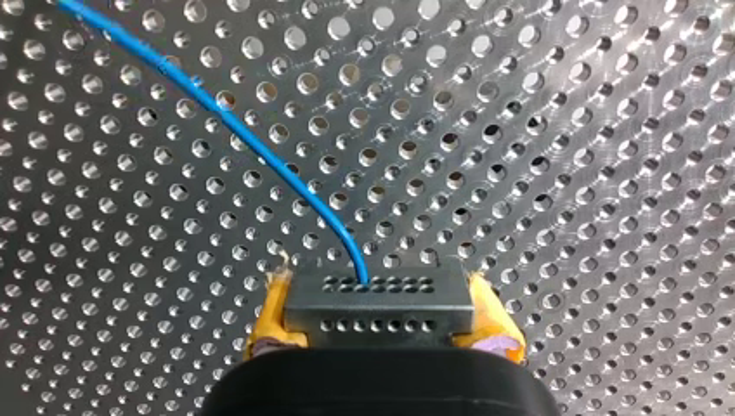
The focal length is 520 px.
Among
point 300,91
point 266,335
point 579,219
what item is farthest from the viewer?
point 579,219

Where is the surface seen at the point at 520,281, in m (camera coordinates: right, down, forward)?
(0.082, 0.032, 0.282)

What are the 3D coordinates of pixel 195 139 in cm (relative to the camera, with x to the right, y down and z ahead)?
(-8.6, -4.1, 25.6)

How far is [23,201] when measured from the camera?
27.8 cm

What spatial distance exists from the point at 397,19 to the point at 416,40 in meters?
0.012

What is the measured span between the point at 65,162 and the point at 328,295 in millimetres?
214

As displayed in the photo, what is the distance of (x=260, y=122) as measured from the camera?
0.823ft

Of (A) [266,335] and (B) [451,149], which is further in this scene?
(B) [451,149]

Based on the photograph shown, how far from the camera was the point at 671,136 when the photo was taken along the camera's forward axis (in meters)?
0.247

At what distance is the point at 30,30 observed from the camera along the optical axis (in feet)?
0.780

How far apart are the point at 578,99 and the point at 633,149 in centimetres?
3.9

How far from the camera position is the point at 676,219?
26.3 centimetres

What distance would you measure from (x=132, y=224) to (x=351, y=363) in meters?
0.234

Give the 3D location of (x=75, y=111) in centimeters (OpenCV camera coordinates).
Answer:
(-14.3, -5.4, 25.4)

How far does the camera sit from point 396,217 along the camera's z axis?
26.9 centimetres

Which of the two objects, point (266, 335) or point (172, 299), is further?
point (172, 299)

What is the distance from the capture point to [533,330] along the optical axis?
29.6 centimetres

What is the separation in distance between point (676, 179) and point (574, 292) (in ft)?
0.248

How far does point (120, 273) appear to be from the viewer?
0.295 meters

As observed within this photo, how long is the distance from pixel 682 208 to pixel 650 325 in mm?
71

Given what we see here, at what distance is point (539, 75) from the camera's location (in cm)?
23.5

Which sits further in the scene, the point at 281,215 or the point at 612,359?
the point at 612,359

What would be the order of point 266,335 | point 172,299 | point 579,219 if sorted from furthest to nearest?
1. point 172,299
2. point 579,219
3. point 266,335
